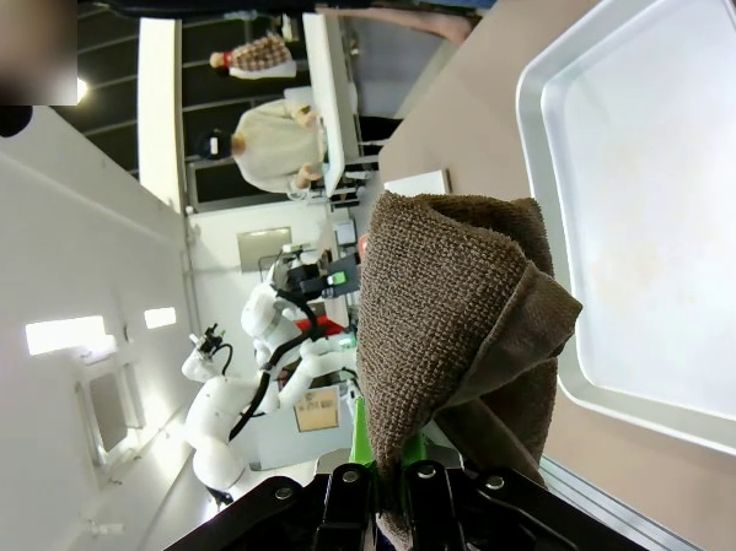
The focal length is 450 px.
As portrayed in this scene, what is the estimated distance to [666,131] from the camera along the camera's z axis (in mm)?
287

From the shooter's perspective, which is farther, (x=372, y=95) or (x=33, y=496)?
(x=372, y=95)

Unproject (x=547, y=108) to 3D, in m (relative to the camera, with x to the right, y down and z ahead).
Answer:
(0.192, -0.181, 0.435)

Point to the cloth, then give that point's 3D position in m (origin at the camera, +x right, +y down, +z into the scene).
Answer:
(456, 318), at (0.022, 0.011, 0.110)

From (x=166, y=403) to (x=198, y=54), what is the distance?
15.830 ft

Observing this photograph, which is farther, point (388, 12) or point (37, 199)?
point (37, 199)

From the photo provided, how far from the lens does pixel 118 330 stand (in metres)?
3.19

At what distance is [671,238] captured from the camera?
30.3 centimetres

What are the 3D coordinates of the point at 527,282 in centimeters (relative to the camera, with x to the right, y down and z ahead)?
(4.0, 0.2, 10.7)

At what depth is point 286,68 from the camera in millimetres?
4939

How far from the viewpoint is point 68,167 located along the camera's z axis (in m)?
2.62

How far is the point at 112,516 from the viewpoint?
2240 millimetres

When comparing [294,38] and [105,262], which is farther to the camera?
[294,38]

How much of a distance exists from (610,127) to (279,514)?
402 millimetres

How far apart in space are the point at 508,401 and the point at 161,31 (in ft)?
22.63

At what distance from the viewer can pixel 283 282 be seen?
1112 millimetres

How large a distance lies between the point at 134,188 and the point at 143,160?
59.13 inches

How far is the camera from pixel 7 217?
183.3 centimetres
